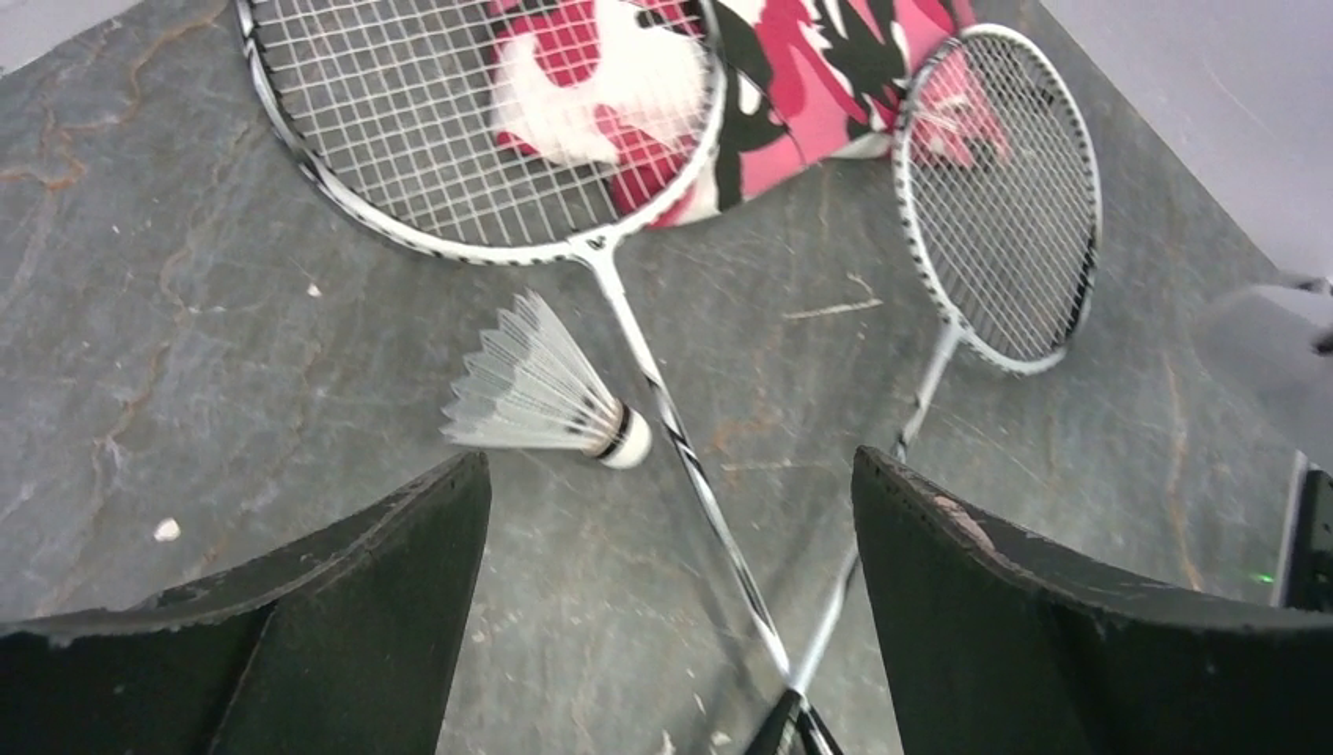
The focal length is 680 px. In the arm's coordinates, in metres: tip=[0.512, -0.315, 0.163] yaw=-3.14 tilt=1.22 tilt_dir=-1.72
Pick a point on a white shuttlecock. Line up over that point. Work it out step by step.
White shuttlecock: at (535, 401)
Going straight down, the gripper lands at: (540, 525)
Offset right in the picture ≈ -0.013 m
Offset up in the picture ≈ 0.038 m
Picture right, in the arm's axes = (cos(yaw), sin(yaw)) = (cos(-3.14), sin(-3.14)) = (-1.000, -0.002)
Picture up, in the arm's axes = (-sin(yaw), cos(yaw)) = (0.002, -1.000)
Move = offset right * picture right + offset up * picture up = -0.013 * (-1.000, -0.002) + 0.038 * (0.002, -1.000) = (0.013, -0.038) m
New position = tip + move = (0.512, -0.315) + (0.013, -0.038) = (0.525, -0.353) m
Distance to move = sqrt(0.013^2 + (-0.038)^2) = 0.040 m
Already lined up (within 0.02 m)? 0.040 >= 0.02, so no
